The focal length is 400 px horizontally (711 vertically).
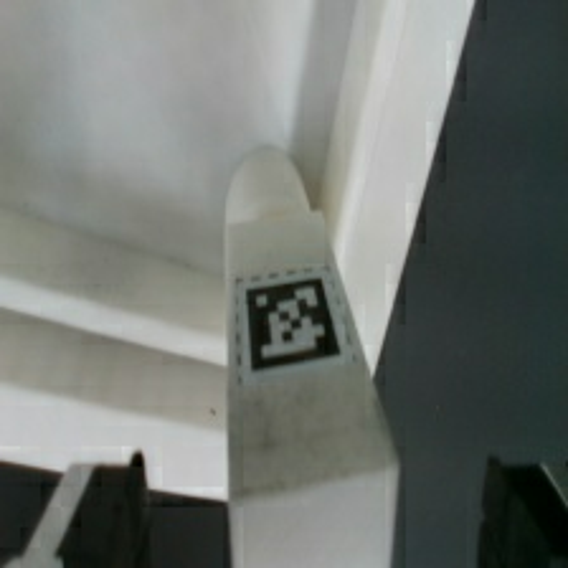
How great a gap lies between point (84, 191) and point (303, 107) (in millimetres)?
84

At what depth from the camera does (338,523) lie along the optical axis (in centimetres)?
7.6

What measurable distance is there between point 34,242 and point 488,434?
0.732 ft

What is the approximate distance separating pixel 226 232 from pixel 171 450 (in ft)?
0.209

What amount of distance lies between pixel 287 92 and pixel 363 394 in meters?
0.086

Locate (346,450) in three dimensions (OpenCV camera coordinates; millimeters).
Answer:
(11, 18, 76)

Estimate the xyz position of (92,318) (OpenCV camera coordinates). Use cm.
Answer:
(-6.7, 0.7, 13.8)

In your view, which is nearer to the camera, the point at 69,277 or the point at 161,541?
the point at 69,277

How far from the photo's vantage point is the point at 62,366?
0.149 meters

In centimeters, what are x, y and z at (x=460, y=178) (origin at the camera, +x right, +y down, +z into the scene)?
(7.4, -2.5, 17.4)

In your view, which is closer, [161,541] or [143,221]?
[143,221]

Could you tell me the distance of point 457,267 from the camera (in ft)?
0.613

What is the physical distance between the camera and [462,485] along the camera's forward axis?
231mm

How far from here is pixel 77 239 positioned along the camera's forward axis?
152mm

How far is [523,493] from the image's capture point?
7.6 centimetres

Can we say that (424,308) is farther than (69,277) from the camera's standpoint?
Yes

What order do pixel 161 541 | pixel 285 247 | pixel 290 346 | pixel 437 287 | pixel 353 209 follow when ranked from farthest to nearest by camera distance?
pixel 161 541, pixel 437 287, pixel 353 209, pixel 285 247, pixel 290 346

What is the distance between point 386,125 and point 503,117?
6.9 cm

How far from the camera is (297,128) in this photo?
0.154m

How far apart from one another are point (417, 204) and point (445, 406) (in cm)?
9.5

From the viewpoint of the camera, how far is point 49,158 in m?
0.145

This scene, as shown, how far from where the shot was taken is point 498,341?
0.667ft

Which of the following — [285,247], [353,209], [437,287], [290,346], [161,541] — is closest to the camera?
[290,346]
